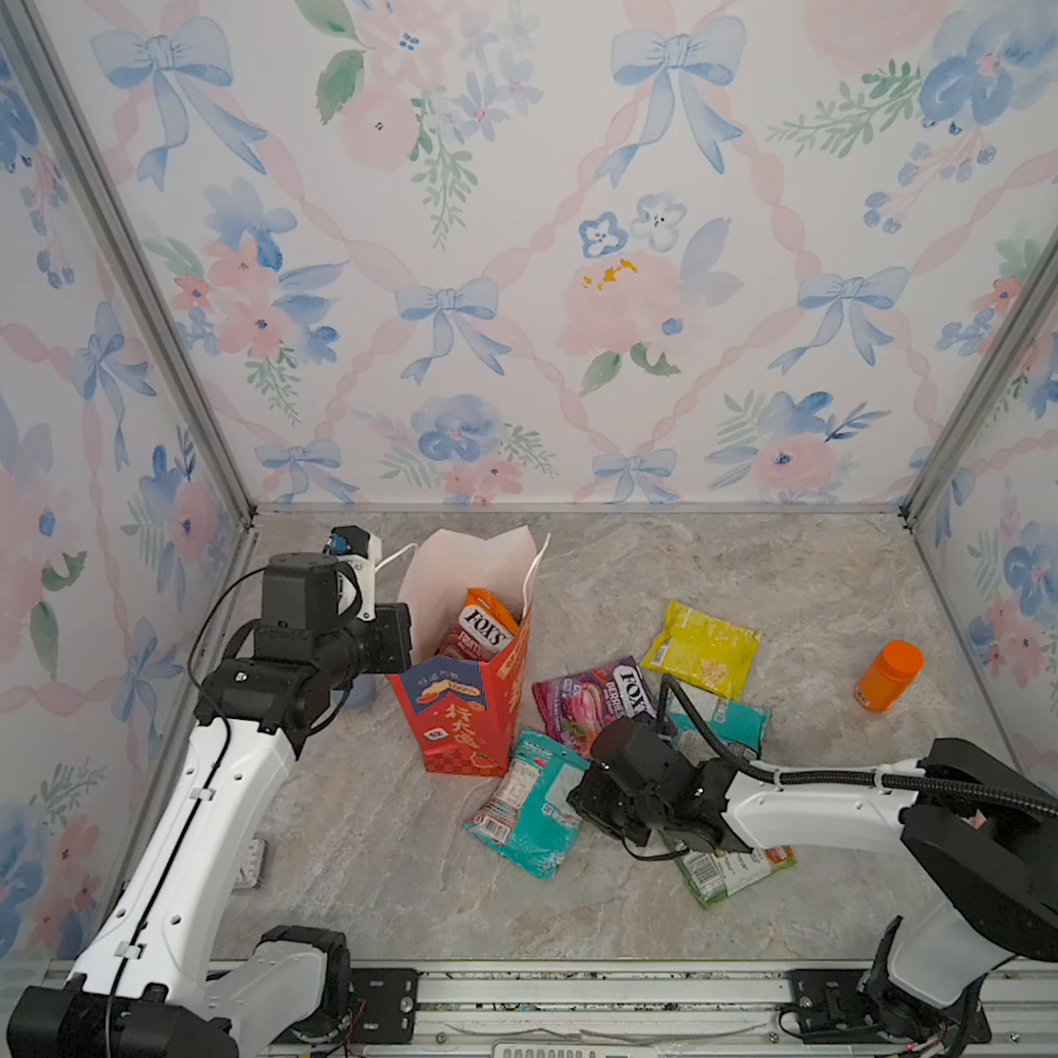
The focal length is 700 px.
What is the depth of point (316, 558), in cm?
60.9
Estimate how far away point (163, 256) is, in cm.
91.8
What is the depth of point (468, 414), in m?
1.127
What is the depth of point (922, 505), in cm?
123.1
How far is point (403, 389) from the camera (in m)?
1.085
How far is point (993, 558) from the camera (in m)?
1.070
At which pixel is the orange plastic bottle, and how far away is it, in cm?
(895, 665), 91.5 cm
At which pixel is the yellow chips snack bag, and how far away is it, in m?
(693, 648), 1.009 m
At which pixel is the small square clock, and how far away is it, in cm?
(248, 876), 81.5 cm
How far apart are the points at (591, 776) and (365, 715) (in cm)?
35.6
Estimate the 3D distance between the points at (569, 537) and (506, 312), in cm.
38.2
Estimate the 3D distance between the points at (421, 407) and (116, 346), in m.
0.415
